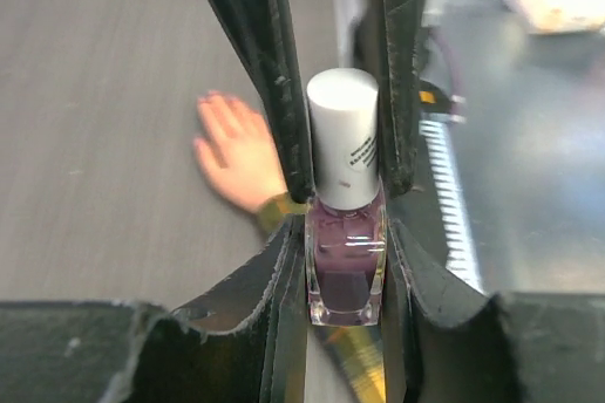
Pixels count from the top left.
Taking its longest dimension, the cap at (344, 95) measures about 3 cm.
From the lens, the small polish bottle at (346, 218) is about 11 cm away.
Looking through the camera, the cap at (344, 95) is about 10 cm away.
